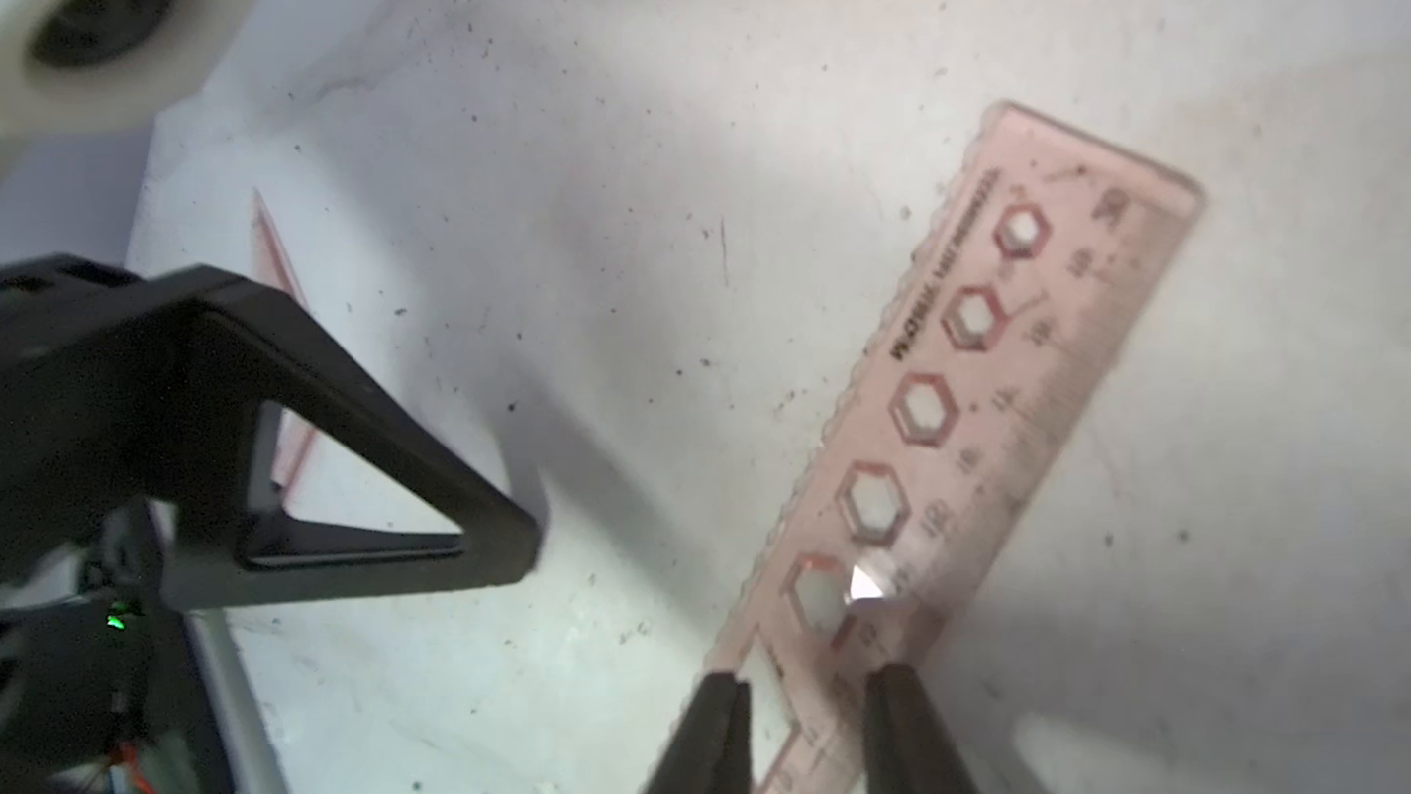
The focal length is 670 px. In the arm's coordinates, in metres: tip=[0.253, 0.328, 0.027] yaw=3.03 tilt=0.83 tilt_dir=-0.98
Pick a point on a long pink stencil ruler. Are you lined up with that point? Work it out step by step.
Long pink stencil ruler: at (983, 404)
Where the gripper would land, going straight down: (852, 678)
Gap right in the image ≈ 0.023 m
Gap up in the image ≈ 0.041 m
Image right, in the arm's axes = (cos(yaw), sin(yaw)) = (cos(3.03), sin(3.03)) = (-0.994, 0.111)
Image up, in the arm's axes = (-sin(yaw), cos(yaw)) = (-0.111, -0.994)
Move = gap right * image right + gap up * image up = 0.023 * (-0.994, 0.111) + 0.041 * (-0.111, -0.994) = (-0.027, -0.038) m
Goal = tip + move = (0.253, 0.328) + (-0.027, -0.038) = (0.226, 0.290) m
Length of the move = sqrt((-0.027)^2 + (-0.038)^2) = 0.047 m
Lined up (within 0.02 m)? 0.047 >= 0.02, so no
